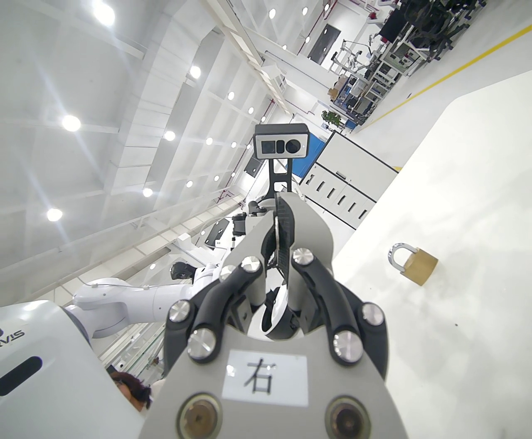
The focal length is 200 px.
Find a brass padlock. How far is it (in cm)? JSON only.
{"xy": [420, 264], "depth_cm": 25.7}
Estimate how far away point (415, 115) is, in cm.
274.8
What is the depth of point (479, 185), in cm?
25.5
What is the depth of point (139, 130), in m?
3.211
